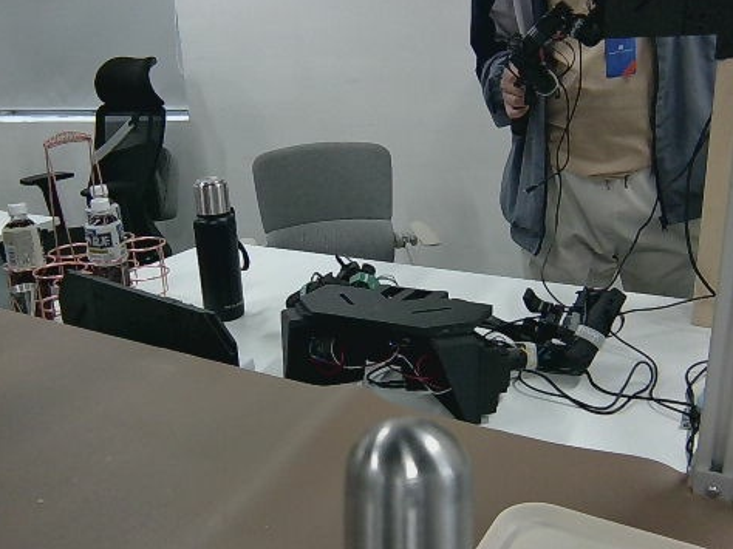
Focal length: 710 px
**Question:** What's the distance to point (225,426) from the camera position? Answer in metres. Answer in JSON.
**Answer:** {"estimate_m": 0.694}

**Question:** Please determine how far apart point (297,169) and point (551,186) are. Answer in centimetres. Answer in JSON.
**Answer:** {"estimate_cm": 88.6}

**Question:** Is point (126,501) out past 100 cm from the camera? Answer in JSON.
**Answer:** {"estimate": false}

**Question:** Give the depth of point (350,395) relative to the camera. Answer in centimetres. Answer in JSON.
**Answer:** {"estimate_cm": 73.2}

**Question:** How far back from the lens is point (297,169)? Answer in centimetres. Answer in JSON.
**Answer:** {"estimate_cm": 221.3}

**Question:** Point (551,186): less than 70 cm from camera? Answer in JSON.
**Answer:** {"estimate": false}

